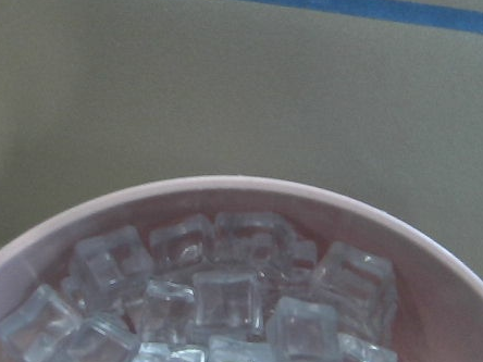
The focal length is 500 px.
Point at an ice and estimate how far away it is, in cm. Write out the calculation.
Position in the image: (354, 279)
Endpoints: (313, 276), (395, 306)
Size in pixels = sqrt((395 - 313)^2 + (306 - 276)^2) = 87 px
True size ≈ 3.0 cm
Distance from the camera = focal length * true size / size in pixels = 500 * 3.0 / 87 = 17.2 cm
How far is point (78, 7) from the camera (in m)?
0.234
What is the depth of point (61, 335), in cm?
18.2
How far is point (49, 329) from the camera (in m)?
0.182
